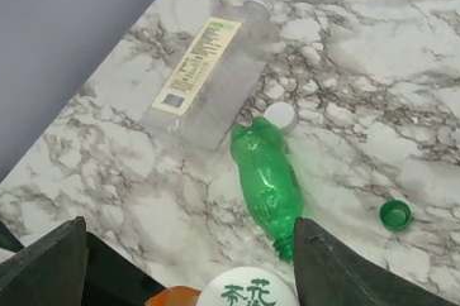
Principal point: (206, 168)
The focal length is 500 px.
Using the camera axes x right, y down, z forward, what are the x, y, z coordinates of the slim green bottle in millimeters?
(65, 15, 519)
